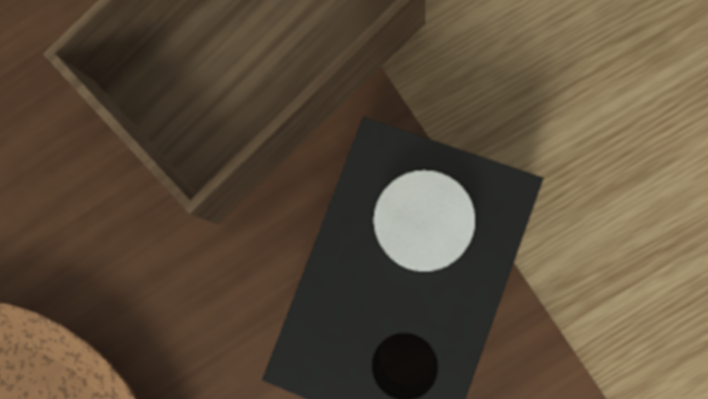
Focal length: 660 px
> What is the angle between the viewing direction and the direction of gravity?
11°
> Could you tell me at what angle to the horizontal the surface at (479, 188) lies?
0°
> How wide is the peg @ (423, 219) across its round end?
0.032 metres
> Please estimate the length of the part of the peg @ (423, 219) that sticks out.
0.008 metres
